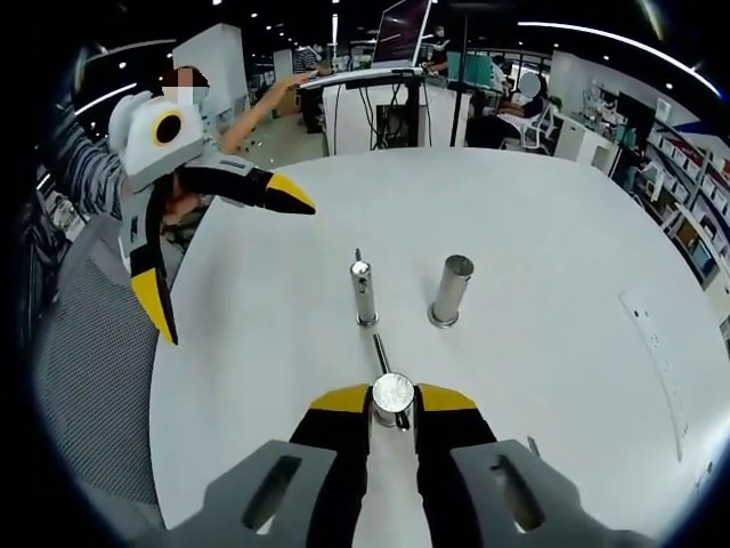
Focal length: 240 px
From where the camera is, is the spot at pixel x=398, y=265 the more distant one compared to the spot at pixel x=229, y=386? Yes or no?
yes

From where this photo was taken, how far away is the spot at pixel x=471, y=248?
approx. 256 millimeters

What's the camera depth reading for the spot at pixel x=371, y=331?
approx. 194 millimeters

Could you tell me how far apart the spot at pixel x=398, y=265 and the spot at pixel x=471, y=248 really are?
approx. 88 millimeters

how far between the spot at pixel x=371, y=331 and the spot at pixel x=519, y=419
approx. 141 millimeters

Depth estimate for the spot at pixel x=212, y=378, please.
approx. 161 millimeters

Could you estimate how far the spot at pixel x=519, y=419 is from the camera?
approx. 139 millimeters

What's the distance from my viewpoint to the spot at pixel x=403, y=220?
approx. 287 millimeters

